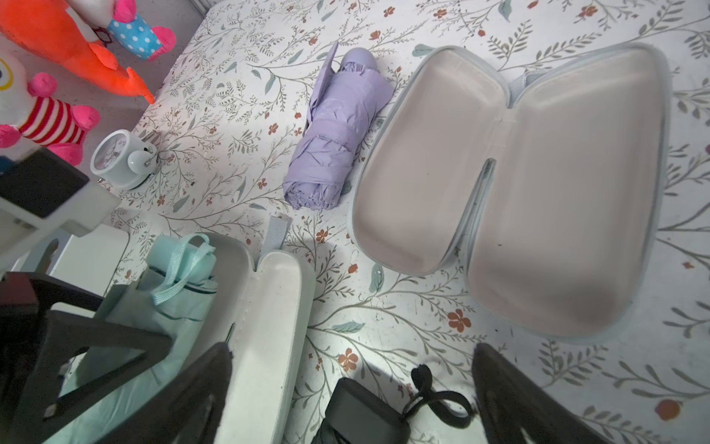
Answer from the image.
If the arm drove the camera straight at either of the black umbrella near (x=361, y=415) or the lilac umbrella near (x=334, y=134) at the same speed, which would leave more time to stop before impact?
the lilac umbrella
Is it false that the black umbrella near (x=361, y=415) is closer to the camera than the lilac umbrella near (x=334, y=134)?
no
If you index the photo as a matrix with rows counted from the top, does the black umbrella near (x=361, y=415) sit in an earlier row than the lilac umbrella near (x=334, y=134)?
no
